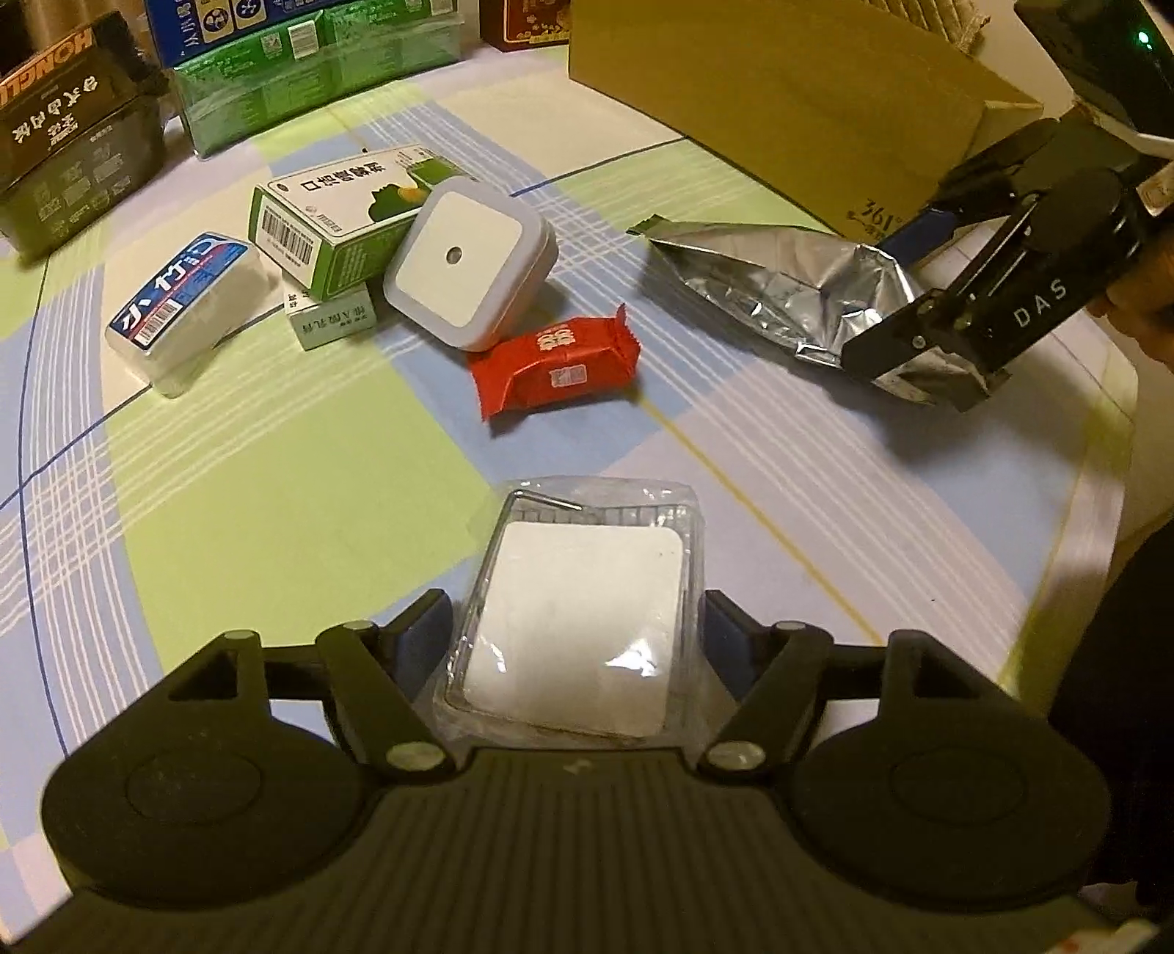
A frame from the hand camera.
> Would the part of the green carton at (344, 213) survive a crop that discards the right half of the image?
yes
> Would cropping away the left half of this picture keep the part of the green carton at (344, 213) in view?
no
